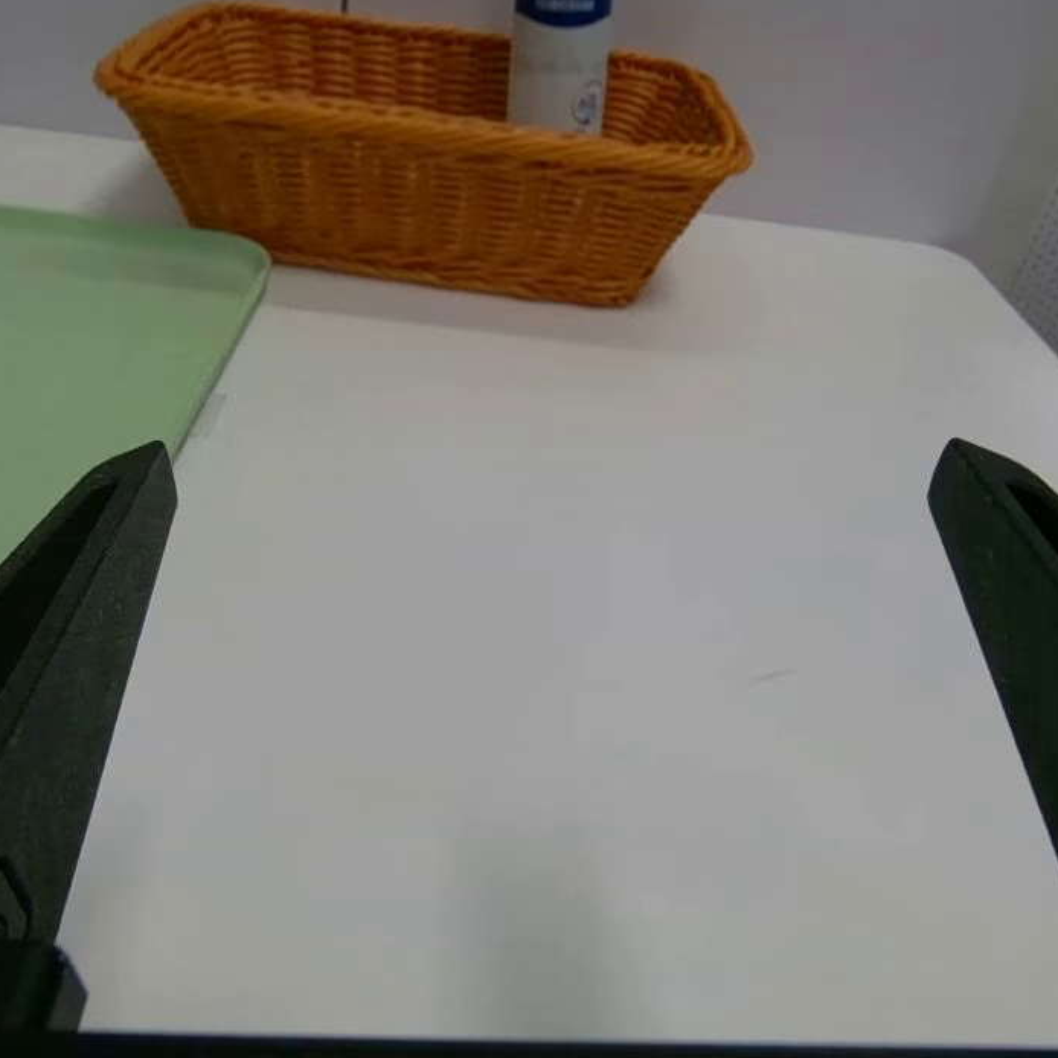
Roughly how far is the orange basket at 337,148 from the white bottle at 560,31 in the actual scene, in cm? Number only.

13.3

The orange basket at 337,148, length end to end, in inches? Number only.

10.0

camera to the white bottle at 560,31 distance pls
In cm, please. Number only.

47.3

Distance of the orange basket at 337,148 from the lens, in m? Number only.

0.426

